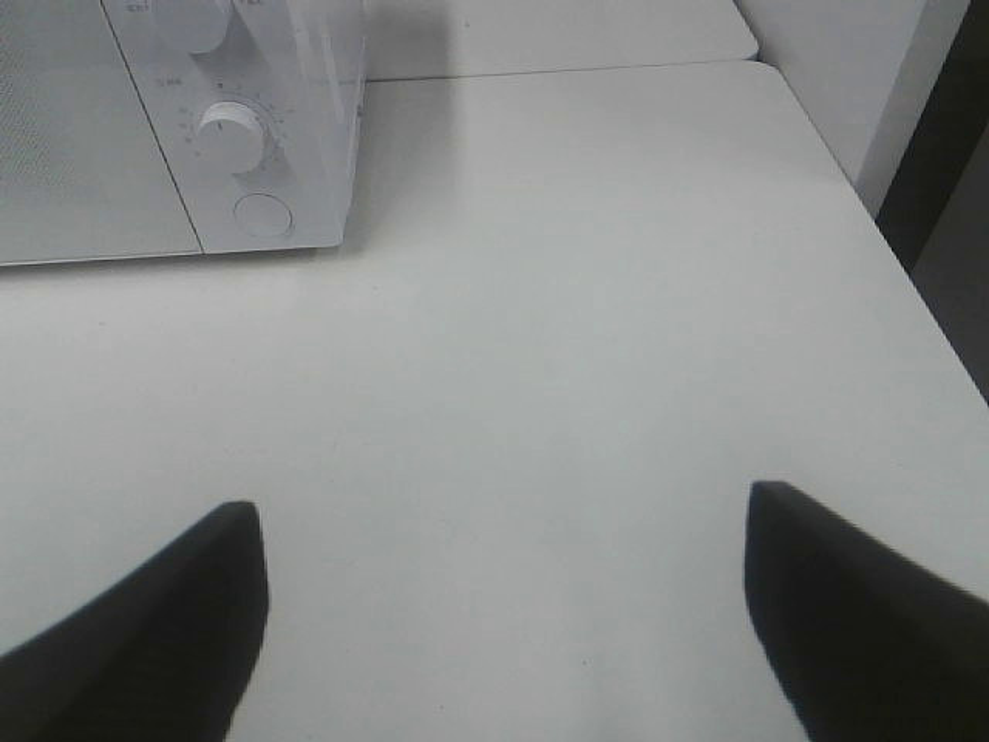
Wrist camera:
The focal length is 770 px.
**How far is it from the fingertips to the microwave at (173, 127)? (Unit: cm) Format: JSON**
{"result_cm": 40.2}

